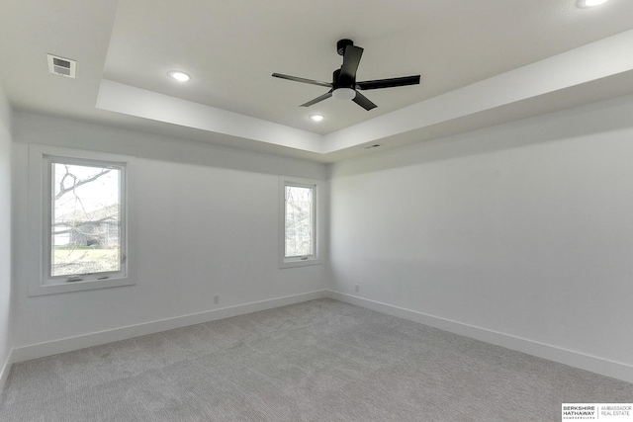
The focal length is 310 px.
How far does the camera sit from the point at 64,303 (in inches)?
129

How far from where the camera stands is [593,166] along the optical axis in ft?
9.59

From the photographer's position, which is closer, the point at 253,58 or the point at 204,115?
the point at 253,58

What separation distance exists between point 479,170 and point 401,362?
93.0 inches

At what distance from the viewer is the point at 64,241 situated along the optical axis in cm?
337

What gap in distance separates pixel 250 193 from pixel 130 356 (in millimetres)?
2526

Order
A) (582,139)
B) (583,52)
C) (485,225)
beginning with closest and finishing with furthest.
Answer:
(583,52)
(582,139)
(485,225)

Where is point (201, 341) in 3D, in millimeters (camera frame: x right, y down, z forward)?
(-1313, 1488, 3545)

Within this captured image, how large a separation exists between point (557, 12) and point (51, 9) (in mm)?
3053

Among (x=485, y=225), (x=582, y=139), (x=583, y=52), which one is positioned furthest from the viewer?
(x=485, y=225)

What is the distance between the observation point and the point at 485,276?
3.64 meters

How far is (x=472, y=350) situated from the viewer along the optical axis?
3316 mm

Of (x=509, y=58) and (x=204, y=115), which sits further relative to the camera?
(x=204, y=115)

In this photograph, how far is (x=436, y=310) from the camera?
4.08 meters

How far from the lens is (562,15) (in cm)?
213

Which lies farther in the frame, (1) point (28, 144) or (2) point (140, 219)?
(2) point (140, 219)

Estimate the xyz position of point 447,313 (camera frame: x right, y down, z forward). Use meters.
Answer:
(1.67, 1.31, 3.96)

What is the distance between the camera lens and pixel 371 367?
292 centimetres

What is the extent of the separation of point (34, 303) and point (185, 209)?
1.77 metres

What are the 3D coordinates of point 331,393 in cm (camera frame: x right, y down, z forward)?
(12, 145, 247)

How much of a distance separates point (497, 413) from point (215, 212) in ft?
12.3

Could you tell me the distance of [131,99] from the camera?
3.19 meters

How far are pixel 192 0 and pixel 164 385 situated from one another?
289cm
